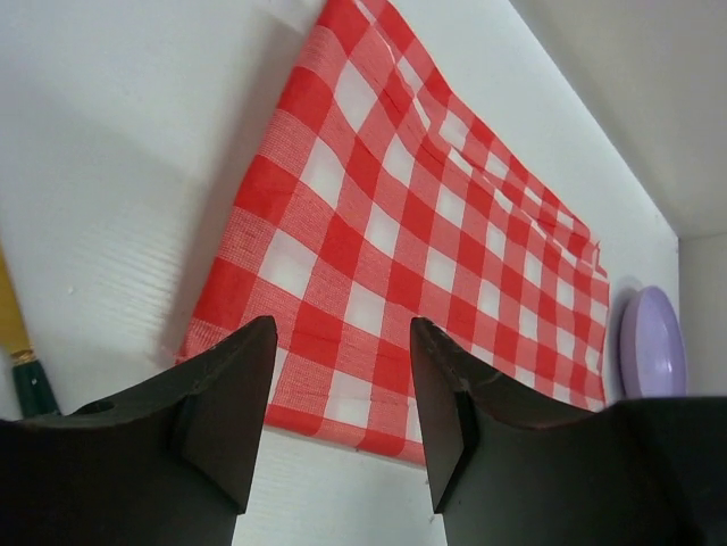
Q: The spot at pixel (373,469) — depth in mm? A rough figure will do. Digits only.
A: 279
Q: The spot at pixel (644,267) — depth in mm? A rough figure will do. Digits only.
A: 651
Q: The spot at pixel (602,402) — depth in mm? A rough figure will do. Digits only.
A: 467
Q: The spot at pixel (258,74) — depth in mm? A rough figure will do. Digits only.
A: 261
